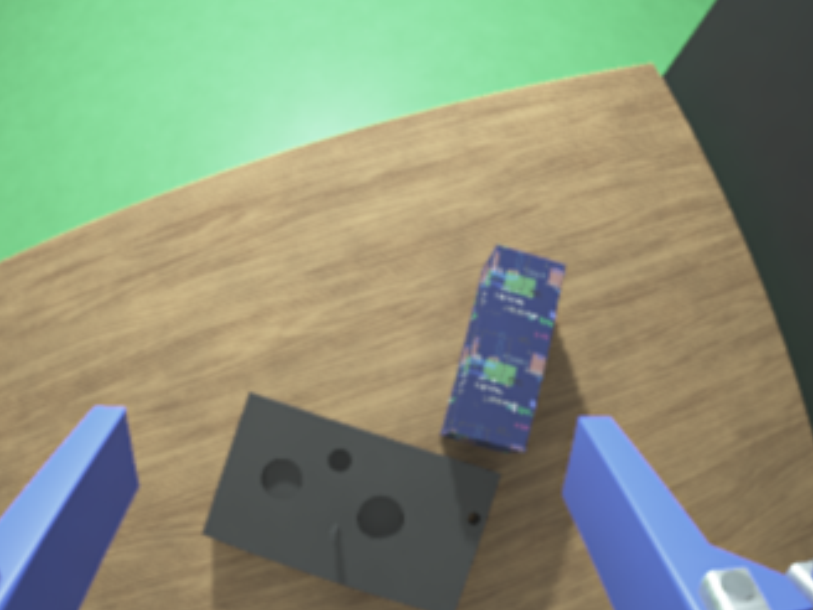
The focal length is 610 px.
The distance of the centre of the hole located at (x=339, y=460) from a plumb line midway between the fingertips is 0.9 inches.
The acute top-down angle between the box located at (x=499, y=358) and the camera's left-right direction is 75 deg.
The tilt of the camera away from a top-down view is 15 deg.
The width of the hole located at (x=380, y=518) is 1.5 inches.
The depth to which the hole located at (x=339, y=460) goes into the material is 0.6 inches.
